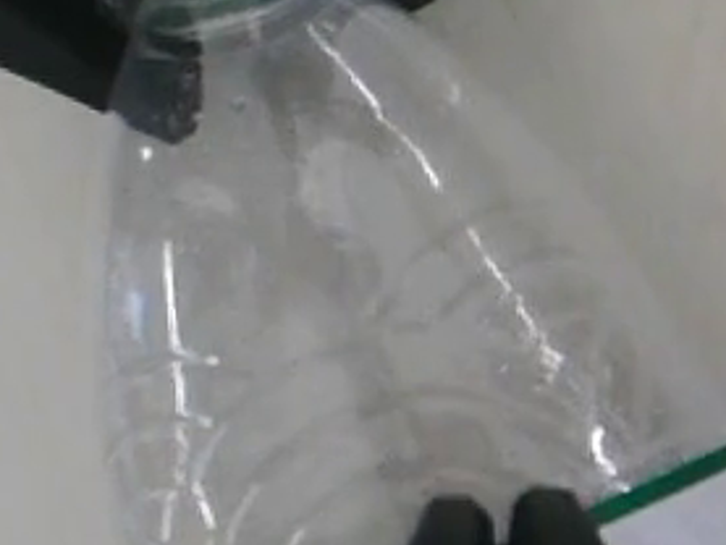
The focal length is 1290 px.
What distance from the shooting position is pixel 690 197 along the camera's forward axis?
0.167 meters

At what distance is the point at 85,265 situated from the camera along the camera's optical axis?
204mm

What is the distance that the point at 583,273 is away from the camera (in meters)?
0.167

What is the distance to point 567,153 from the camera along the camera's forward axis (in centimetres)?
17.4

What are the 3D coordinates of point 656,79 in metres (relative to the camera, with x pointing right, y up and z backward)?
(0.039, 0.026, -0.170)

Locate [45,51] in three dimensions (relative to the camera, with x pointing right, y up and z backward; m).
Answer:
(-0.036, 0.025, -0.152)

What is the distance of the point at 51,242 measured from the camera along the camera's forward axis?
0.207 m

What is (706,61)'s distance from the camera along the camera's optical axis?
168mm

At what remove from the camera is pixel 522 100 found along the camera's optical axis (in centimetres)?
17.7

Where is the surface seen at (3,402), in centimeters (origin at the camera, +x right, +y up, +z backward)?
(-5.5, -2.0, -20.8)

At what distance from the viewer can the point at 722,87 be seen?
0.167 meters

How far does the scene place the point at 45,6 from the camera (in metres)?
0.150
